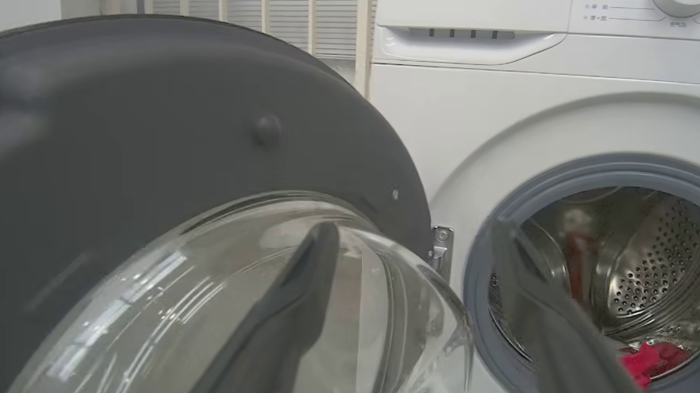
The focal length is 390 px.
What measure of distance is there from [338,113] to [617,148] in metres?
0.305

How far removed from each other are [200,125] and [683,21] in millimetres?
413

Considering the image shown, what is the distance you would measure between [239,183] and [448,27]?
12.03 inches

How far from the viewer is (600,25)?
1.105 feet

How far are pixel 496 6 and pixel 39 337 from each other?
0.418m

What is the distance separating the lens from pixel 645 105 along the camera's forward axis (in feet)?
1.115

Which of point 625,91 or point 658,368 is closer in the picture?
point 625,91

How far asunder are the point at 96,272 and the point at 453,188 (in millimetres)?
358

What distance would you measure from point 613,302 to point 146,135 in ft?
2.779

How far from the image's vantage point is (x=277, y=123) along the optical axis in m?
0.207

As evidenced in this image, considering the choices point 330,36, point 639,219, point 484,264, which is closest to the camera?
point 484,264

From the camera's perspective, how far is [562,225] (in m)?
0.729

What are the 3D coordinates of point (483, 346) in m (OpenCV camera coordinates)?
(0.166, 0.190, 0.462)

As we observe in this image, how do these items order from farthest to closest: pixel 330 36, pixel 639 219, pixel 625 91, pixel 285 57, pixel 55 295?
pixel 330 36 → pixel 639 219 → pixel 625 91 → pixel 285 57 → pixel 55 295

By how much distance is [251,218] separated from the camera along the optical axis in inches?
7.88

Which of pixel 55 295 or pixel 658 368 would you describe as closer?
pixel 55 295

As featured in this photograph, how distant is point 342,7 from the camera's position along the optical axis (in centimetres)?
127.9

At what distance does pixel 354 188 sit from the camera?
27.0cm

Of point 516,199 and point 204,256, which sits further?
point 516,199

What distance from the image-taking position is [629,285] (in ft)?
2.247

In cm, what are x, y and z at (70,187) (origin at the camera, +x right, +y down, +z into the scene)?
(-9.4, -0.3, 14.4)

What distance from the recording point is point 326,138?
24.0 cm

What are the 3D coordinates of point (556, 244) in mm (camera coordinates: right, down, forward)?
(422, 102, 739)
